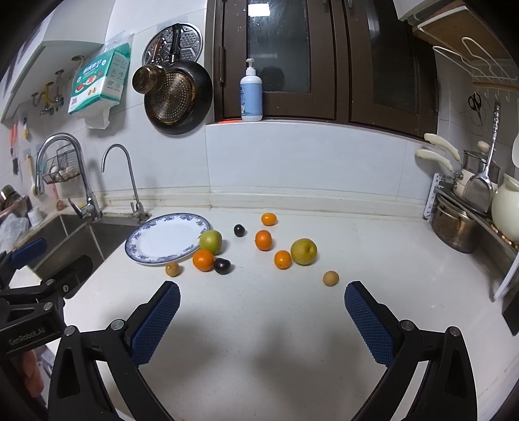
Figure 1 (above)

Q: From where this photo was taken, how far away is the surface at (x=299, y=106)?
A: The range from the camera to the surface at (x=299, y=106) is 0.501 m.
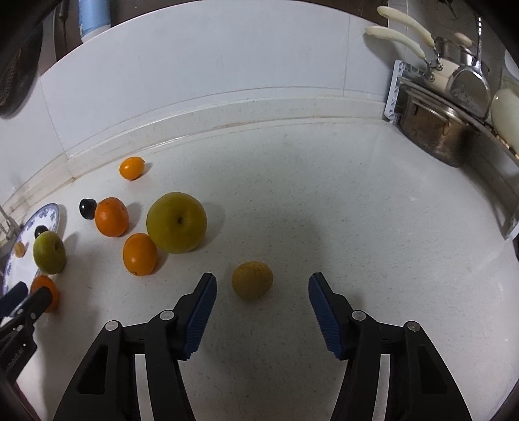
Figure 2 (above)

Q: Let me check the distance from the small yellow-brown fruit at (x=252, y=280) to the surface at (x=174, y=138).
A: The distance separating the small yellow-brown fruit at (x=252, y=280) and the surface at (x=174, y=138) is roughly 0.294 m.
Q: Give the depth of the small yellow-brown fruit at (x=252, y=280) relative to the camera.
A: From the lens, the small yellow-brown fruit at (x=252, y=280) is about 0.120 m away.
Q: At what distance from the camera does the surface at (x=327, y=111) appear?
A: Relative to the camera, the surface at (x=327, y=111) sits at a depth of 0.342 m.
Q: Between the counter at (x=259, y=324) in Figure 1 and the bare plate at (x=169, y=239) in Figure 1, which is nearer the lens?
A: Comparing the bare plate at (x=169, y=239) in Figure 1 and the counter at (x=259, y=324) in Figure 1, the smaller distance from the camera belongs to the counter.
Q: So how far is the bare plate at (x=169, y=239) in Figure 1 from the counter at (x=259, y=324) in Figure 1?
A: The Euclidean distance from the bare plate at (x=169, y=239) in Figure 1 to the counter at (x=259, y=324) in Figure 1 measures 0.304 m.
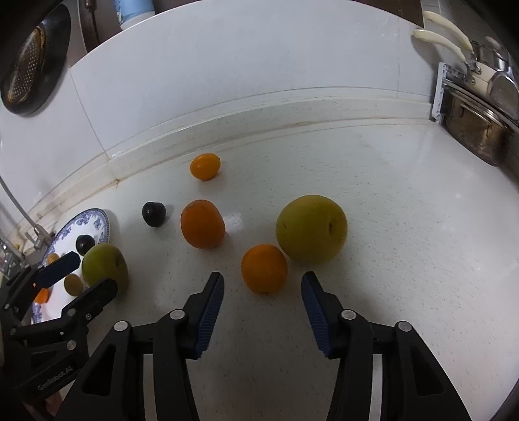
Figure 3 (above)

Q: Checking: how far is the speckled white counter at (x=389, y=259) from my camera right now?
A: As far as I can tell, the speckled white counter at (x=389, y=259) is 0.134 m from the camera.
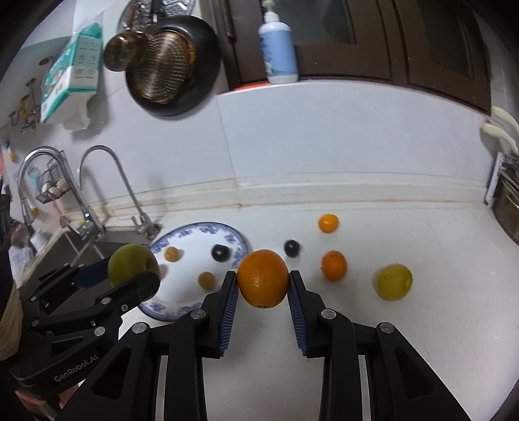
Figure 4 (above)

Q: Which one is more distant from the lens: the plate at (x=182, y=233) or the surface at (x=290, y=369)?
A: Between the plate at (x=182, y=233) and the surface at (x=290, y=369), the more distant from the lens is the plate at (x=182, y=233).
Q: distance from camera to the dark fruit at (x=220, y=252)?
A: Measured from the camera, the dark fruit at (x=220, y=252) is 0.305 m away.
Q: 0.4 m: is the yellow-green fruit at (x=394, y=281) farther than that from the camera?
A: no
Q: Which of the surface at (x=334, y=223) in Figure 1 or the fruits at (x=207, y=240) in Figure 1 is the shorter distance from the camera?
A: In the comparison between the surface at (x=334, y=223) in Figure 1 and the fruits at (x=207, y=240) in Figure 1, the closer to the camera is the fruits at (x=207, y=240) in Figure 1.
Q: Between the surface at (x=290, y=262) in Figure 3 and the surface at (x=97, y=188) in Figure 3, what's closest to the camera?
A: Between the surface at (x=290, y=262) in Figure 3 and the surface at (x=97, y=188) in Figure 3, the lens is nearest to the surface at (x=290, y=262) in Figure 3.
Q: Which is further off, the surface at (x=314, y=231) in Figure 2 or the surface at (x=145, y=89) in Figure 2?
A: When the surface at (x=314, y=231) in Figure 2 and the surface at (x=145, y=89) in Figure 2 are compared by camera distance, the farther is the surface at (x=145, y=89) in Figure 2.
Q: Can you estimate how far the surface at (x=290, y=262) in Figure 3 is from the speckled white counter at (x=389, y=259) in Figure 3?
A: The vector from the speckled white counter at (x=389, y=259) in Figure 3 to the surface at (x=290, y=262) in Figure 3 has a length of 0.081 m.
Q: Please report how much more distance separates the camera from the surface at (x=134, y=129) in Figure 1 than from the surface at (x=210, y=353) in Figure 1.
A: Depth-wise, the surface at (x=134, y=129) in Figure 1 exceeds the surface at (x=210, y=353) in Figure 1 by 0.295 m.
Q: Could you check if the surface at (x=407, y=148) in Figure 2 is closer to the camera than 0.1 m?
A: no
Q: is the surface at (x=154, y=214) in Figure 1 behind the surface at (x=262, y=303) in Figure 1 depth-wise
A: yes
